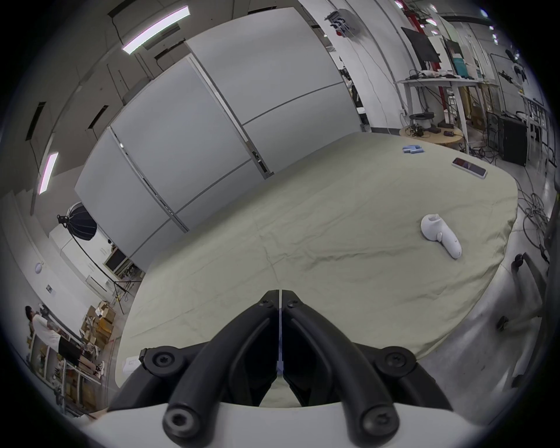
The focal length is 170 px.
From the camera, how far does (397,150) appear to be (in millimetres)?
613

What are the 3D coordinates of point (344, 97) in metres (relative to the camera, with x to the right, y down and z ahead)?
(0.671, -1.309, 1.304)

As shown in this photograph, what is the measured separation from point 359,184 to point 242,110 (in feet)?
3.909

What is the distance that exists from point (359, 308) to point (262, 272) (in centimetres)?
28.8

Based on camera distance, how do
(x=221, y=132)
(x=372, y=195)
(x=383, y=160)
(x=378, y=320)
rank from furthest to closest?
1. (x=221, y=132)
2. (x=383, y=160)
3. (x=372, y=195)
4. (x=378, y=320)

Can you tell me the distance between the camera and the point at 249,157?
140.4 centimetres

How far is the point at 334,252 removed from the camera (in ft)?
1.342

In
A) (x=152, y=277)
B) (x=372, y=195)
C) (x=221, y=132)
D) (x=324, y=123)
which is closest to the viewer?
(x=372, y=195)

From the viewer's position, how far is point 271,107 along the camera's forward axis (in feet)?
4.001

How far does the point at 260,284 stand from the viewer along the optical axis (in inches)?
17.49

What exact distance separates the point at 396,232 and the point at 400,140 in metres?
0.671

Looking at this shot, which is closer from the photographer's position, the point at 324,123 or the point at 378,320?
the point at 378,320

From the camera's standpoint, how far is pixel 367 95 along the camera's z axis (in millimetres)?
1652

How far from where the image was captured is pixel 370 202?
18.41 inches

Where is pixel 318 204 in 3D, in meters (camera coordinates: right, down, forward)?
(0.142, -0.071, 0.591)

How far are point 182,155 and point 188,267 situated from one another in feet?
3.441

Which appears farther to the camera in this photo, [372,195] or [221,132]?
[221,132]

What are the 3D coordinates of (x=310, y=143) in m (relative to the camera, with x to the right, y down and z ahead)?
(0.296, -0.774, 1.461)

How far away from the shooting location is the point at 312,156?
41.38 inches

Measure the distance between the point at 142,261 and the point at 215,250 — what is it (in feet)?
5.479

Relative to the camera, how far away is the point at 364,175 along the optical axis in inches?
23.19

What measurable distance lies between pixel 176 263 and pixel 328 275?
868 millimetres
